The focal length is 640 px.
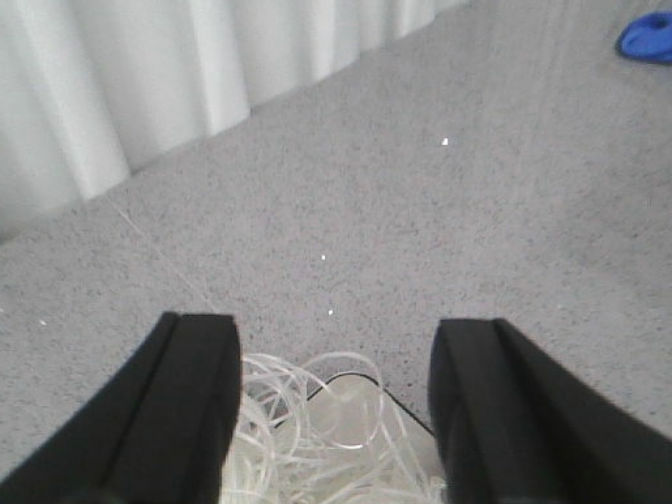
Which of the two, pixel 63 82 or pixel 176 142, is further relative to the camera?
pixel 176 142

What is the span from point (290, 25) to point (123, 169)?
0.718ft

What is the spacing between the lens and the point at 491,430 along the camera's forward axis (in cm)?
8.9

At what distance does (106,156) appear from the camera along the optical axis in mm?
553

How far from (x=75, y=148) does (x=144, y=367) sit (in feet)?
1.58

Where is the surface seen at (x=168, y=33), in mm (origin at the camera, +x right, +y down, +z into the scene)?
(-144, -189, 546)

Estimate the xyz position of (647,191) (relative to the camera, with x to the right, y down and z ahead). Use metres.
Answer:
(0.266, -0.052, 0.546)

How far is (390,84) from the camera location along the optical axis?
0.67 metres

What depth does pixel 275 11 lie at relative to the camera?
611 mm

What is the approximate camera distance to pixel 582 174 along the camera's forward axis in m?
0.56

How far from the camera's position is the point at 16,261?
0.51 metres

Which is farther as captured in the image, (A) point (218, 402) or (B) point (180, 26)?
(B) point (180, 26)

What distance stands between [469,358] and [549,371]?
0.01m

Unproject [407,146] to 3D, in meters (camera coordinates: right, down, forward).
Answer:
(0.068, -0.099, 0.598)

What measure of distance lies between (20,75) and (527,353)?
0.49m

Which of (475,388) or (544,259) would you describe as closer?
(475,388)

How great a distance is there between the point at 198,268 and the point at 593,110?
1.352 ft

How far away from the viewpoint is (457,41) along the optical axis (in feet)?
2.40

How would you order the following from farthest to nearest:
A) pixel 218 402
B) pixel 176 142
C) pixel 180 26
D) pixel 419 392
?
pixel 176 142, pixel 180 26, pixel 419 392, pixel 218 402

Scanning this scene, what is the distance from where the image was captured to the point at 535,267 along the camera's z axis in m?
0.49

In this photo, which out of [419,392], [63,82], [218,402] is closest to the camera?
[218,402]

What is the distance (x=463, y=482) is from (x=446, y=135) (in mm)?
543

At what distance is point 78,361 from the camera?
44.7 cm
